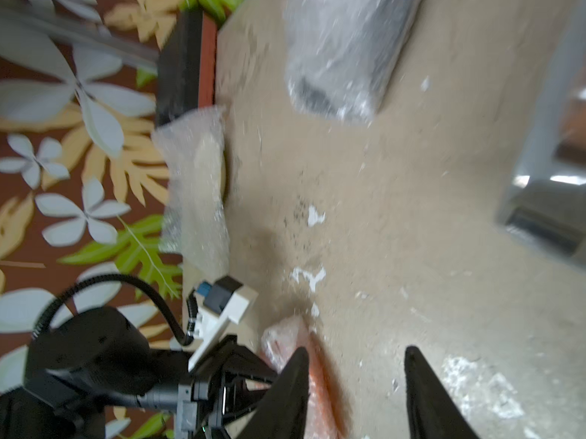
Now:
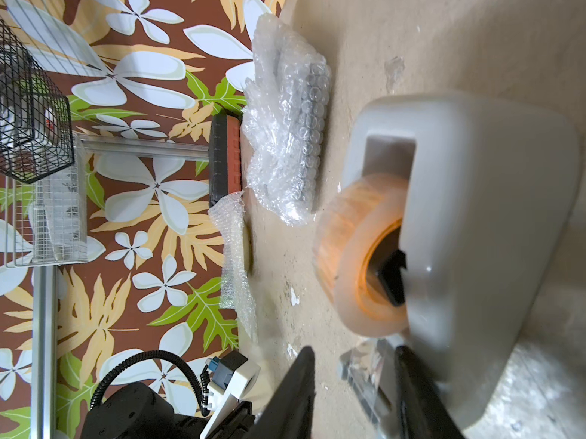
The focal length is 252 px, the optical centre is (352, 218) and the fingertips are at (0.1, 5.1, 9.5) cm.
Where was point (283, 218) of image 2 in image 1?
[342, 112]
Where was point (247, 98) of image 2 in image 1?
out of view
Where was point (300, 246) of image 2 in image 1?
[337, 156]
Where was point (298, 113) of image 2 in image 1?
out of view
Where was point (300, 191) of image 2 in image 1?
[379, 81]
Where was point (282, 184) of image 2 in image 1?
[355, 71]
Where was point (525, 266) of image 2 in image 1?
out of view
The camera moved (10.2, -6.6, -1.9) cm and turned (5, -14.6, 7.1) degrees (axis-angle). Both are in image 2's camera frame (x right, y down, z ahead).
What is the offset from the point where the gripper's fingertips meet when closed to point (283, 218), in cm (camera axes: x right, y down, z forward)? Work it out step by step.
Match in image 1: (342, 112)
Lens distortion: small
With the camera's turn undone = (342, 112) rotated by (-5, 14.6, -7.1) degrees = (395, 134)
Shift in x = 395 - 283 = 112 px
Pixels from centre = 395 - 352 = 43 px
Depth = (focal length * move right - pixels from centre * move ahead) / shift = (252 * 10.2 - 43 * (-1.9)) / 112 = (2570.4 - (-81.7)) / 112 = 2652.1 / 112 = 23.7 cm
Right of the camera = (x - centre x) * depth / focal length = (283 - 352) * 23.7 / 252 = -6.5 cm
Down from the camera = (y - centre y) * depth / focal length = (218 - 218) * 23.7 / 252 = 0.0 cm
From the fingertips = (right, down, depth) - fingertips = (-6.5, 0.0, 23.7) - (0.1, 5.1, 9.5) = (-6.6, -5.1, 14.2) cm
Between the fingers? no
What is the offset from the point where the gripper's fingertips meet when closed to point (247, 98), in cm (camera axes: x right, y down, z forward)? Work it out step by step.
Match in image 1: out of view, so can't triangulate
Estimated depth: about 22.4 cm
Right of the camera: about -9.4 cm
Down from the camera: about -9.9 cm
From the fingertips = (right, down, depth) - fingertips = (-9.4, -9.9, 22.4) - (0.1, 5.1, 9.5) = (-9.5, -15.0, 12.9) cm
Between the fingers? no
